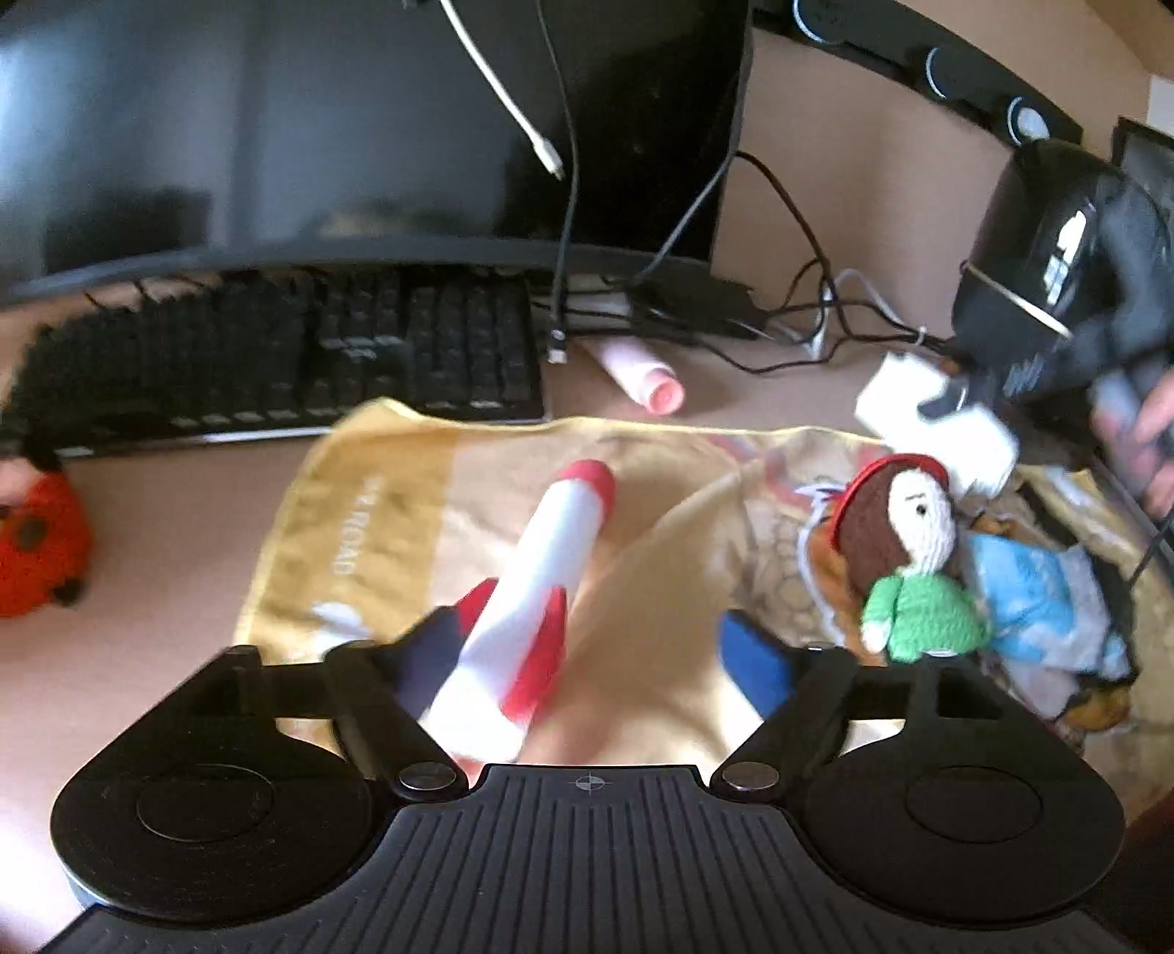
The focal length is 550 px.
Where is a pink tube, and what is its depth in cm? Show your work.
Location: (646, 379)
Endpoints: (618, 385), (653, 353)
Span in the image = sqrt((653 - 618)^2 + (385 - 353)^2) = 47 px
True span ≈ 3.3 cm
Distance = focal length * true span / span in the image = 550 * 3.3 / 47 = 38.6 cm
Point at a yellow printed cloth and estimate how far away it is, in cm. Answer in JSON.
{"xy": [412, 514], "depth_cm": 26.5}
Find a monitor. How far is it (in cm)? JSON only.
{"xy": [367, 125], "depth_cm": 25.4}
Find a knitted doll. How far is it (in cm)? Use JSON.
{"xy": [910, 558], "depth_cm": 22.6}
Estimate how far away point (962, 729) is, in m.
0.060
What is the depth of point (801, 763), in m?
0.062
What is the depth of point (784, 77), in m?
0.367
